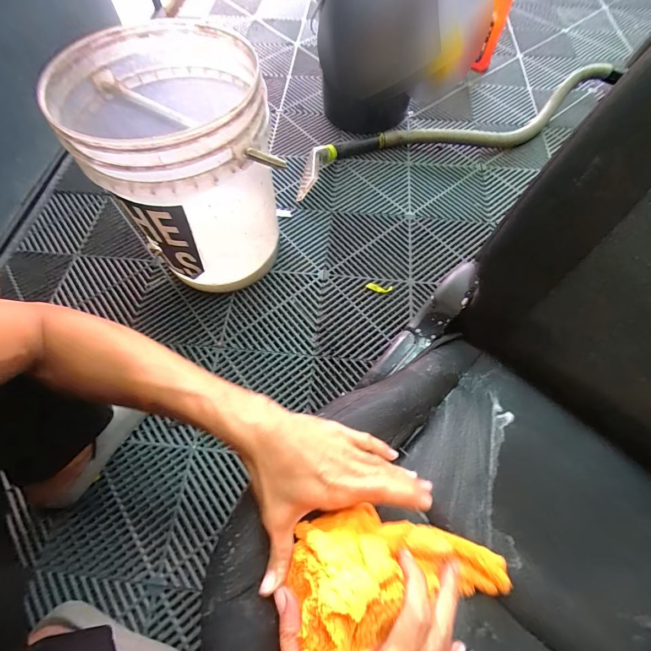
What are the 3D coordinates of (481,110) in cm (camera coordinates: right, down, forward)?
(49.2, -67.8, 103.1)

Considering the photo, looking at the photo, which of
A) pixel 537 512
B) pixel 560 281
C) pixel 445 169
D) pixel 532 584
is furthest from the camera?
pixel 445 169

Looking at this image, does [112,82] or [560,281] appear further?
[112,82]

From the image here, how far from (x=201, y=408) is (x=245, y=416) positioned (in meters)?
0.04

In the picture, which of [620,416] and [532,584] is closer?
[532,584]

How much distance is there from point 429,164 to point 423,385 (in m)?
0.76

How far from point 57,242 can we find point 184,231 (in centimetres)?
52.4

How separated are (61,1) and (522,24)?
4.619 feet

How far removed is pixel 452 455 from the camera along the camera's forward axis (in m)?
0.38

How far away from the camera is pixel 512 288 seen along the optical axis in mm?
418

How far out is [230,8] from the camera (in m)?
1.37

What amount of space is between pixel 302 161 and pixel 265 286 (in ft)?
1.36

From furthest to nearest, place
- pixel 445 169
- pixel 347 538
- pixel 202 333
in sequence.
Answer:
pixel 445 169
pixel 202 333
pixel 347 538

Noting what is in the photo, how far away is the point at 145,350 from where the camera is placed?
321 mm

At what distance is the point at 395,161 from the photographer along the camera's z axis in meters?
0.92

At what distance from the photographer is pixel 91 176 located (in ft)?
1.54

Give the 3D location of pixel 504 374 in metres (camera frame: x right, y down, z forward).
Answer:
(0.248, 0.068, 0.453)

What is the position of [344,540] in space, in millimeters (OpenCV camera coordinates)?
(16, 179, 272)

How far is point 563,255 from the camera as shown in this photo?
38.9 centimetres

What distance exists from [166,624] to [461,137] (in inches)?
47.90

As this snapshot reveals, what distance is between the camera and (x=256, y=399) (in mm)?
313

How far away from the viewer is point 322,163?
0.89 metres
